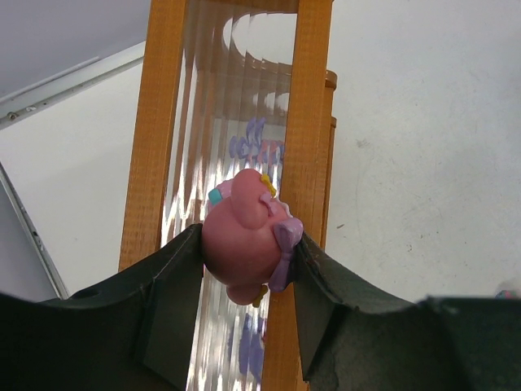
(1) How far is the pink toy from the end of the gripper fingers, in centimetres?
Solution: Roughly 2.3 cm.
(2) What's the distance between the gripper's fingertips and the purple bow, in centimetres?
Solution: I'd put it at 2.9 cm.
